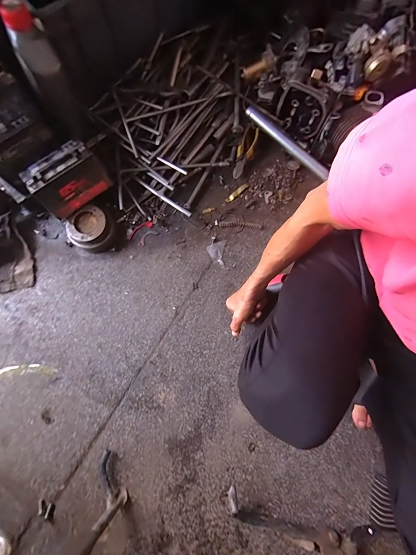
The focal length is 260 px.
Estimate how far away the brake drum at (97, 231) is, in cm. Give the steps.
Edge pixels: (65, 229), (123, 229)
True size ≈ 13.8 cm
Size in the image = 123 - 65 = 58 px
Distance = focal length × true size / size in the image = 260 × 13.8 / 58 = 61.9 cm
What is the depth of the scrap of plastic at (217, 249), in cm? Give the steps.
Edge pixels: (212, 237), (223, 266)
True size ≈ 7.6 cm
Size in the image = √((223 - 212)² + (266 - 237)²) = 31 px
Distance = focal length × true size / size in the image = 260 × 7.6 / 31 = 63.7 cm
